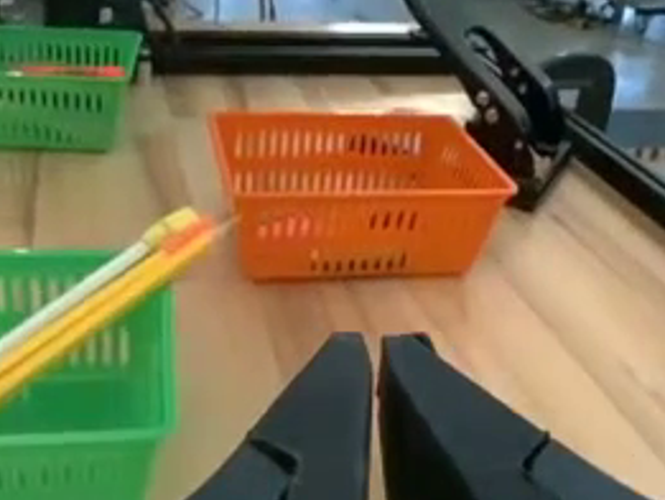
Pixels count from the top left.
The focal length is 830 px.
Which is further into the scene, the spot at (615, 187) or the spot at (449, 210)?
[A] the spot at (615, 187) [B] the spot at (449, 210)
[A]
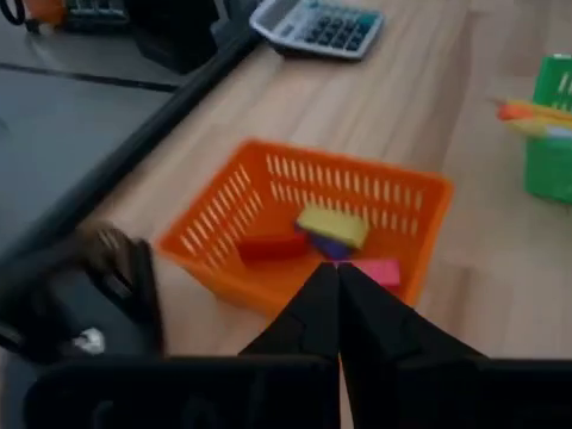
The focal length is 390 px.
Which is further into the scene, the spot at (266, 341) or the spot at (448, 290)?
[A] the spot at (448, 290) [B] the spot at (266, 341)
[A]
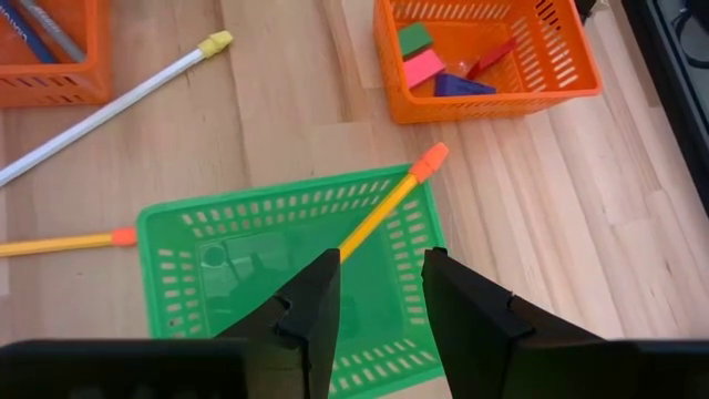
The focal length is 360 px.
Which is further into the scene, the spot at (21, 319) or the spot at (430, 93)?
[A] the spot at (430, 93) [B] the spot at (21, 319)
[A]
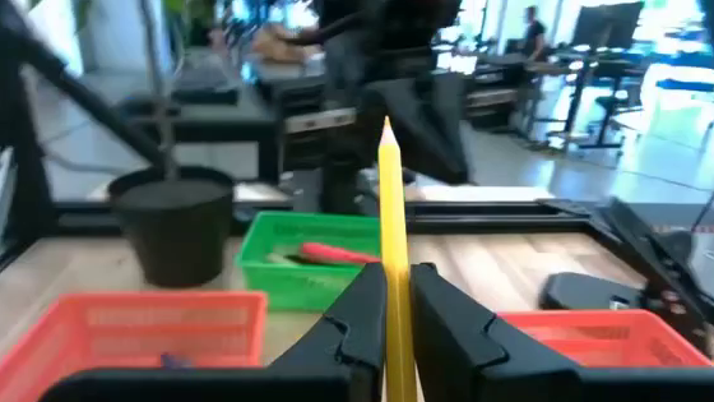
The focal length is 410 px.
Which is further into the scene, the spot at (696, 206) or the spot at (328, 346)?
[A] the spot at (328, 346) [B] the spot at (696, 206)
[B]
